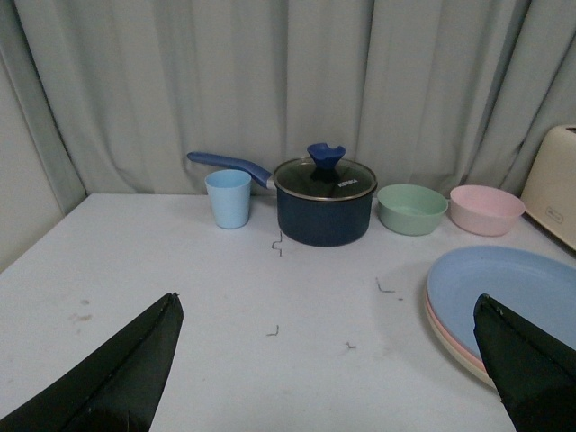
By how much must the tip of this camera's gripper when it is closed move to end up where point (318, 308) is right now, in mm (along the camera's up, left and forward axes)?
(-90, -30, 360)

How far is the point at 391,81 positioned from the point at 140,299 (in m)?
0.495

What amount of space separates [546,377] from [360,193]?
475 mm

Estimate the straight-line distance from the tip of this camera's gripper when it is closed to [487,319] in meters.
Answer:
0.045

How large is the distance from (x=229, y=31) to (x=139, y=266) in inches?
14.88

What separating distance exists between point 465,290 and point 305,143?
0.349 meters

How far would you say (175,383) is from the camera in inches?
14.50

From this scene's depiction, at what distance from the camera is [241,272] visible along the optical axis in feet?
1.726

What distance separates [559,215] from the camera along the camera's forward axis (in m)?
0.577

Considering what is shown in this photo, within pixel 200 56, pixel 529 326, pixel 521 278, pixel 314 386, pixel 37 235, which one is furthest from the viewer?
pixel 37 235

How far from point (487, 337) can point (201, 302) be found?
0.419m

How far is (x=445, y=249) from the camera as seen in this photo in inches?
22.51

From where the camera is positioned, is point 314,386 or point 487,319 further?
point 314,386

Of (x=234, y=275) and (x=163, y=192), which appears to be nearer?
(x=234, y=275)

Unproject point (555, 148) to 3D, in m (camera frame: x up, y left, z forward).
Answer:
(0.119, -0.442, 0.586)

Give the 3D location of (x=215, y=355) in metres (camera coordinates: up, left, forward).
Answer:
(-0.150, 0.080, 0.399)

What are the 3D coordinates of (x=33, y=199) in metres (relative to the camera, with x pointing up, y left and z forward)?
(0.037, 0.426, 0.597)

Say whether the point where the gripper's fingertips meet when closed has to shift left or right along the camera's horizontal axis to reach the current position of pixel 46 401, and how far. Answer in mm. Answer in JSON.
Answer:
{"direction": "left", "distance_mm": 51}

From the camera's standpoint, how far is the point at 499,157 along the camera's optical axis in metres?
0.647

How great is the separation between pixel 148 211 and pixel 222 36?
0.338 metres

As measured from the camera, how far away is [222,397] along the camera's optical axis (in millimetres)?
355

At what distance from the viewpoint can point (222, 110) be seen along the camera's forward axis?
604 millimetres

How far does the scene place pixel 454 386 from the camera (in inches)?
14.27

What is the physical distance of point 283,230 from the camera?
61.2 centimetres

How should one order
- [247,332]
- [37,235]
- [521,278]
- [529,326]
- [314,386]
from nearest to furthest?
[529,326] < [314,386] < [247,332] < [521,278] < [37,235]

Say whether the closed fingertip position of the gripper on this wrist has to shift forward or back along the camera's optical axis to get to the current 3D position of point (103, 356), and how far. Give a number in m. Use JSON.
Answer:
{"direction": "back", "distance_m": 0.029}

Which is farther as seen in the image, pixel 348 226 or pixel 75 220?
pixel 75 220
